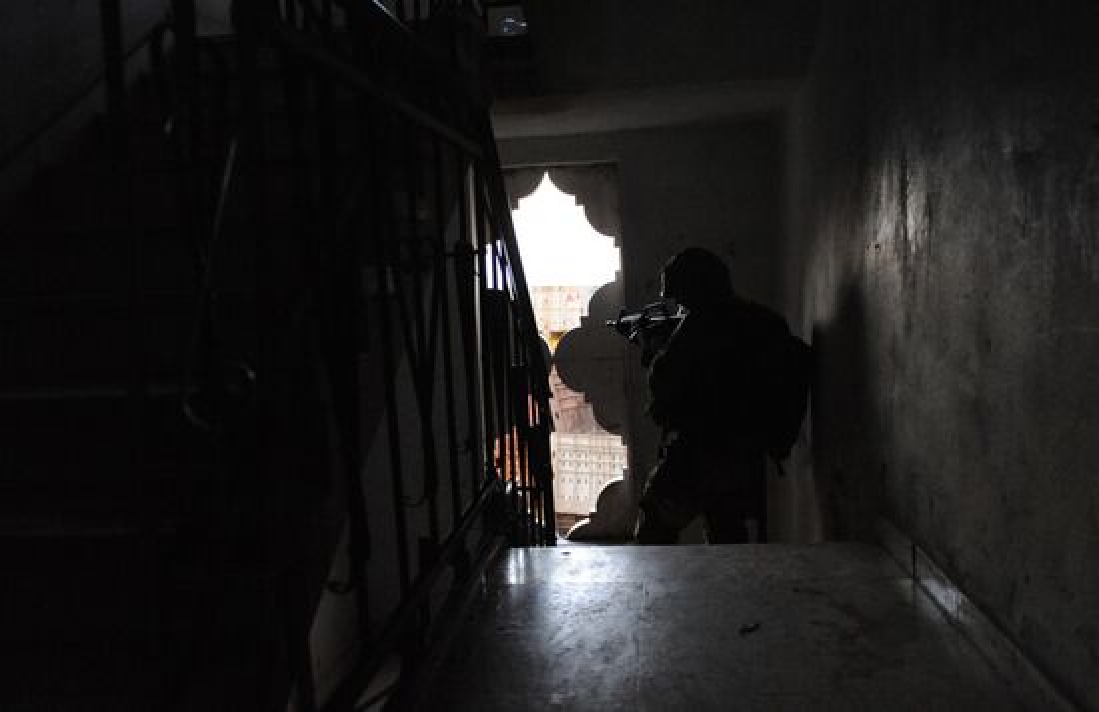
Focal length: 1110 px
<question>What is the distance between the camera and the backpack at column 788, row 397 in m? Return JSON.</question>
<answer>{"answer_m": 4.0}</answer>
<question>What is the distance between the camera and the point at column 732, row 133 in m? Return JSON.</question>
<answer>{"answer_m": 5.2}</answer>
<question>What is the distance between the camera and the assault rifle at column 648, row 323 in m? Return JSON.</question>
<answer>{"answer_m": 4.5}</answer>
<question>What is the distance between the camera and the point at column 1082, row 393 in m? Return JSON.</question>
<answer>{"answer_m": 2.2}</answer>
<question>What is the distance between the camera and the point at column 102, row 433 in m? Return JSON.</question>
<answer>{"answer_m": 2.6}</answer>
